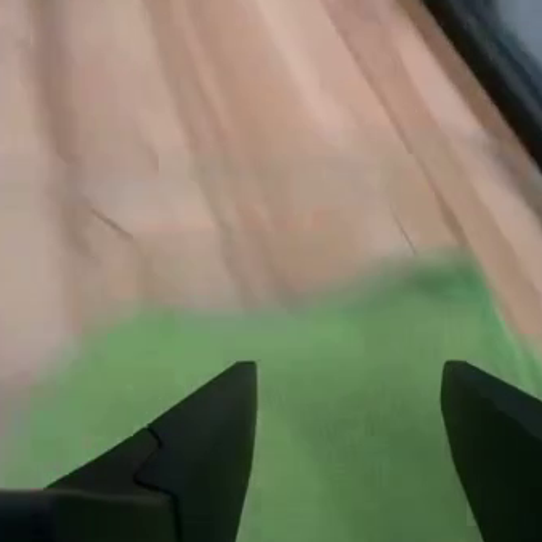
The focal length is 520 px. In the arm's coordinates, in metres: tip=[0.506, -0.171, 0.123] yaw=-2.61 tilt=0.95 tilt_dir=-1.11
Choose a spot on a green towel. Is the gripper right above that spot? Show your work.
Green towel: pixel (356, 510)
Spot straight below the gripper: (308, 498)
Gap right in the picture: about 0.019 m
Gap up in the picture: about -0.004 m
Picture right, in the arm's axes = (cos(yaw), sin(yaw)) = (cos(-2.61), sin(-2.61)) = (-0.862, -0.507)
Picture up, in the arm's axes = (-sin(yaw), cos(yaw)) = (0.507, -0.862)
Move = gap right * picture right + gap up * picture up = 0.019 * (-0.862, -0.507) + (-0.004) * (0.507, -0.862) = (-0.018, -0.006) m
Goal = tip + move = (0.506, -0.171) + (-0.018, -0.006) = (0.488, -0.177) m
Length of the move = sqrt((-0.018)^2 + (-0.006)^2) = 0.019 m
Lined up (within 0.02 m)? 0.019 < 0.02, so yes
